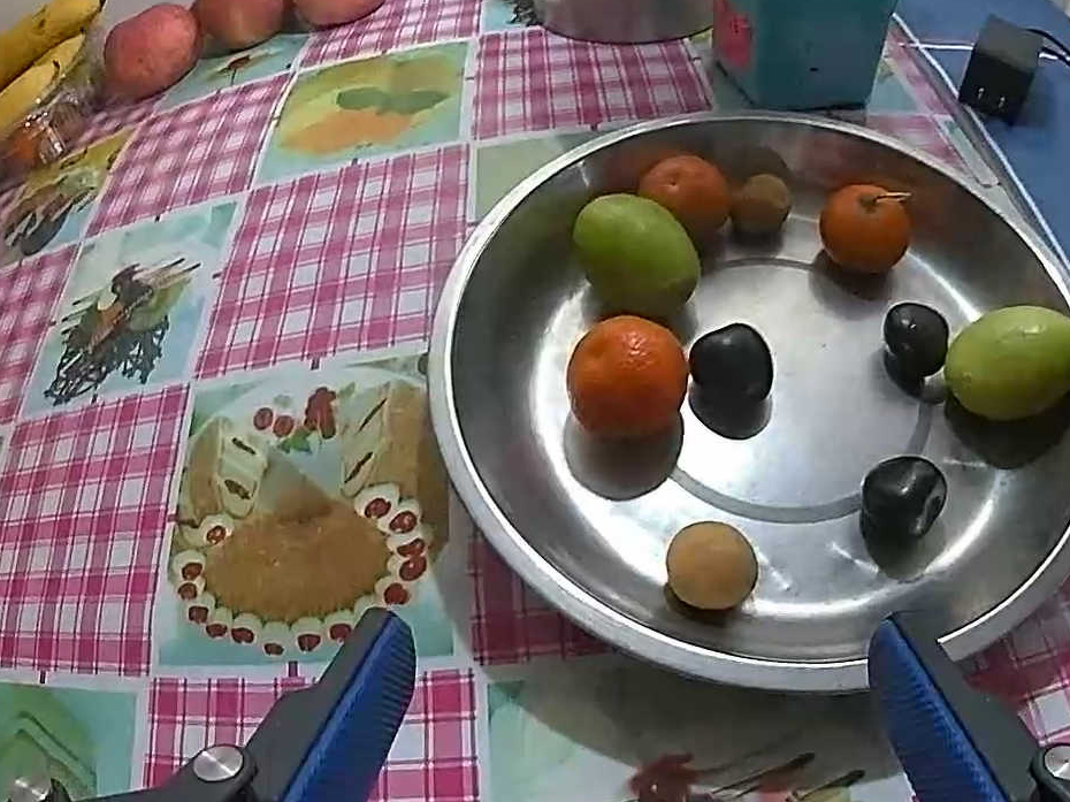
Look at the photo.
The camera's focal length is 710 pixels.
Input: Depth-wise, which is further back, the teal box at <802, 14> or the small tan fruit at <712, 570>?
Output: the teal box
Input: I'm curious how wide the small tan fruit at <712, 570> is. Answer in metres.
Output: 0.026 metres
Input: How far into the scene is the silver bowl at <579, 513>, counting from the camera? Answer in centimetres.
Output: 22.5 centimetres
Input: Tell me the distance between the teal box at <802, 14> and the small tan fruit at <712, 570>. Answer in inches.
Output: 9.8 inches
